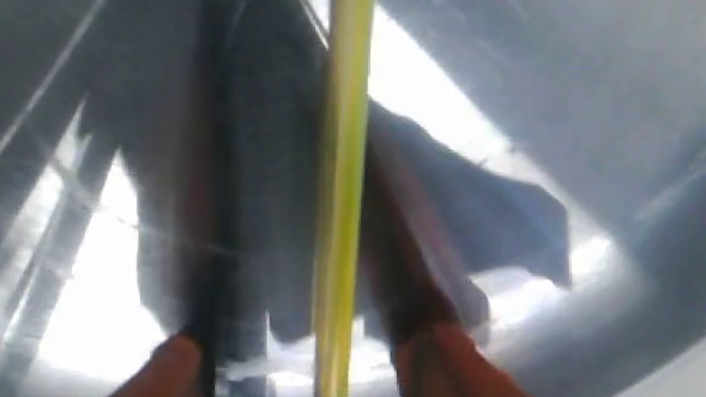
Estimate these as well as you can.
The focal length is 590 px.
Is the stick at (x=341, y=250) higher or lower than the gripper's aim point in the wrist camera, and by what distance?
A) down by 29 millimetres
B) up by 29 millimetres
Answer: B
Q: lateral offset of the stick at (x=341, y=250) from the end effector's fingertips. Report lengths in millimetres.
Answer: Right by 4 millimetres.
